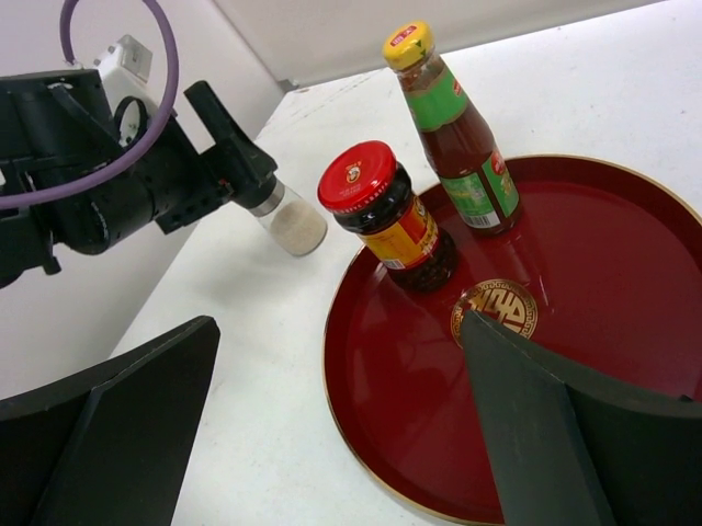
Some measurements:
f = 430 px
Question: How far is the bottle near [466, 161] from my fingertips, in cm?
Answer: That's about 21.7 cm.

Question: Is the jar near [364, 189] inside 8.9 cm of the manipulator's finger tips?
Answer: Nope.

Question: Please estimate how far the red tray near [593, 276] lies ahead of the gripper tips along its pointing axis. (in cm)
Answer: 11.8 cm.

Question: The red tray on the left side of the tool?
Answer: Nope.

